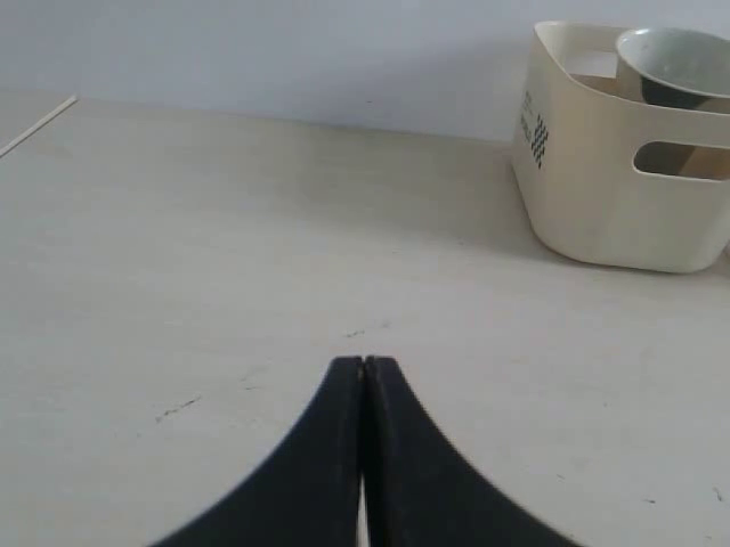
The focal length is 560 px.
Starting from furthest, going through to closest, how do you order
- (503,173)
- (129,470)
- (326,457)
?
(503,173) > (129,470) > (326,457)

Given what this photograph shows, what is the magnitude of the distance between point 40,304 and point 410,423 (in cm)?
37.6

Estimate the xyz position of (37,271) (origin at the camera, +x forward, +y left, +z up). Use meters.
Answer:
(0.415, 0.238, -0.017)

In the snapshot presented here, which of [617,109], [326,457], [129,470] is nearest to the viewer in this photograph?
[326,457]

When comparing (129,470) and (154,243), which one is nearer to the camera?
(129,470)

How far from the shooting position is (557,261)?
1.558ft

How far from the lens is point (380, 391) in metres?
0.098

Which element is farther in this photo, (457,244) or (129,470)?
(457,244)

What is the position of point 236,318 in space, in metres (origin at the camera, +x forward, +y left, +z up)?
(0.389, 0.087, -0.049)

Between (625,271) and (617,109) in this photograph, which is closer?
(617,109)

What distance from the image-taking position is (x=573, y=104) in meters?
0.419

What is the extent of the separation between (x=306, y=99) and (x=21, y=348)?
1.364 ft

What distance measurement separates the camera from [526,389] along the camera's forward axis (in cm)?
35.5

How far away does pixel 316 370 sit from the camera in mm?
356

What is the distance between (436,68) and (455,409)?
0.420 m

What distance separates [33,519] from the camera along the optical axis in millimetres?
268

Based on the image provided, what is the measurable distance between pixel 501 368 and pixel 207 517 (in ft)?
1.076

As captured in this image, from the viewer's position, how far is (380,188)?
21.98 inches

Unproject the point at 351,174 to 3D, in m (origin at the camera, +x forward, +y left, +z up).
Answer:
(0.576, 0.011, 0.075)

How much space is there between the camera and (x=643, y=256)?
1.510ft

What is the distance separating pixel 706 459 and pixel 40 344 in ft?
1.329

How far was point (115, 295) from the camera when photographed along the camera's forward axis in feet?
1.313

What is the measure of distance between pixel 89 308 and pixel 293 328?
0.460 ft
